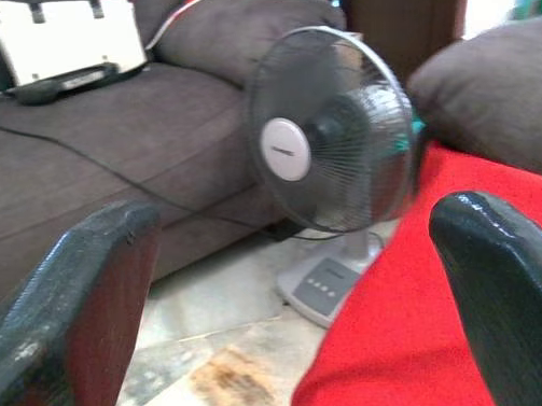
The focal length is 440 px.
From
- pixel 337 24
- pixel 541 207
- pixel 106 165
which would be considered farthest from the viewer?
pixel 337 24

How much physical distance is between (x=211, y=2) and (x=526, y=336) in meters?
1.101

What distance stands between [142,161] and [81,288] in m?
0.732

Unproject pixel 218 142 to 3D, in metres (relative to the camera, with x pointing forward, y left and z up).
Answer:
(0.818, 0.100, 0.113)

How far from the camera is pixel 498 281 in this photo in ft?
0.252

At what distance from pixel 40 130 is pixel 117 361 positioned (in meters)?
0.778

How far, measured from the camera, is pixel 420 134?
1.755 ft

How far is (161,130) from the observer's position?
786 mm

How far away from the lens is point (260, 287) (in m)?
0.978

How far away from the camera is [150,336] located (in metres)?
0.897

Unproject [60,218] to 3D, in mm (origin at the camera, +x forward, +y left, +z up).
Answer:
(709, 342, -24)

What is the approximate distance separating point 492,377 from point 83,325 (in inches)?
2.78

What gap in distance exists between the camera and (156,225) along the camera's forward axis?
0.103 m

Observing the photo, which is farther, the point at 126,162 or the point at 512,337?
the point at 126,162

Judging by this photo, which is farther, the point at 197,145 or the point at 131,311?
the point at 197,145

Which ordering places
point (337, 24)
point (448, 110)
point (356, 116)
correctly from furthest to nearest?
point (337, 24)
point (356, 116)
point (448, 110)

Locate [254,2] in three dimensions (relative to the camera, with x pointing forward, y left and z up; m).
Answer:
(0.912, 0.035, 0.422)

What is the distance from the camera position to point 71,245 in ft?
0.237

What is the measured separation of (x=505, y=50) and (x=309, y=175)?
306 mm

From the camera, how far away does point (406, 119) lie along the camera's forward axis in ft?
1.890

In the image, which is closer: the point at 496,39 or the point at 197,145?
the point at 496,39

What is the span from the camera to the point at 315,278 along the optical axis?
2.987ft

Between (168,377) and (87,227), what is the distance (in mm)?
820
